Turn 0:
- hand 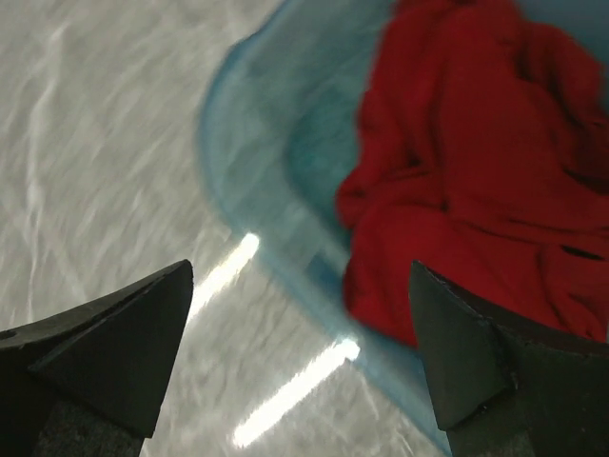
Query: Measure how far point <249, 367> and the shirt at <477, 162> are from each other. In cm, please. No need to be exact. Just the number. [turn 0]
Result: 24
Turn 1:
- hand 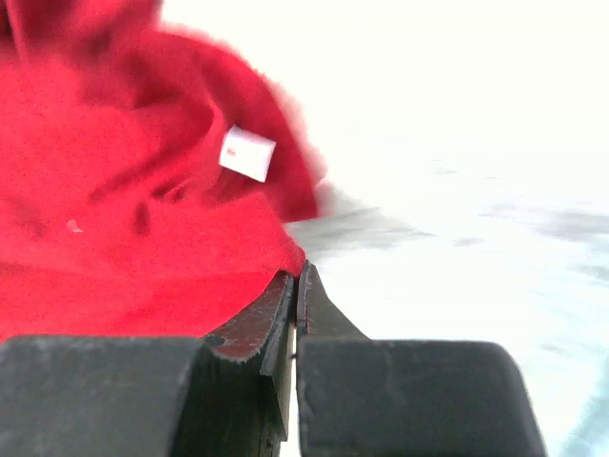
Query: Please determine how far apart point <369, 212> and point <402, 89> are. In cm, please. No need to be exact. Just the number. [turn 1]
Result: 8
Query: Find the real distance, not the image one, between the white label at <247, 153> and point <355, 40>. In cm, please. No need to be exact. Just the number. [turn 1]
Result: 9
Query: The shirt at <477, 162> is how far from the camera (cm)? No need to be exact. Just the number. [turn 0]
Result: 24
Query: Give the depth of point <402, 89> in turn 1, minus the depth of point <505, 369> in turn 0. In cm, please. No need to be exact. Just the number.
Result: 14
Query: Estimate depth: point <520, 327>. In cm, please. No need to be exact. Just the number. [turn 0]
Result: 8
